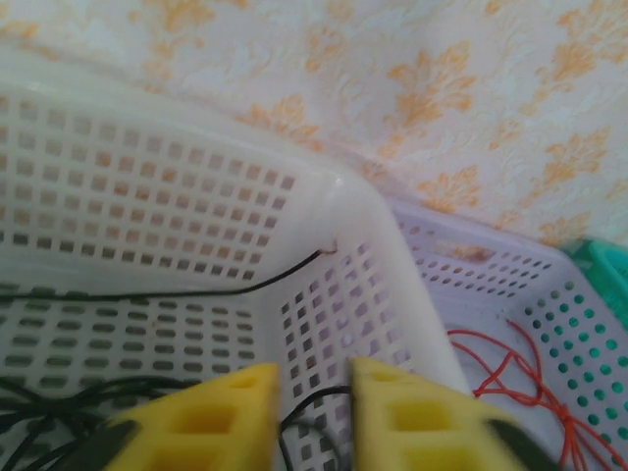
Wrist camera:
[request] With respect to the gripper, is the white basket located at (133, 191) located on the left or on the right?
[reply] left
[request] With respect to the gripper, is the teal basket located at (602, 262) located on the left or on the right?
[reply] right
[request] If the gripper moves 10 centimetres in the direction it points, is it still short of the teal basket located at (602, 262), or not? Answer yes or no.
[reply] yes
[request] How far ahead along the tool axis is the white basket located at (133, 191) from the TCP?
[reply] 0.120 metres
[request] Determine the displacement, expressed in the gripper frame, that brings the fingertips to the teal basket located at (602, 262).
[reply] 0.249 metres right, 0.092 metres down, 0.222 metres forward
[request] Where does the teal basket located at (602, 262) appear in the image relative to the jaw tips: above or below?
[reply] above
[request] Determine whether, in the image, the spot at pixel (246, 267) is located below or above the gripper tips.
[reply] above
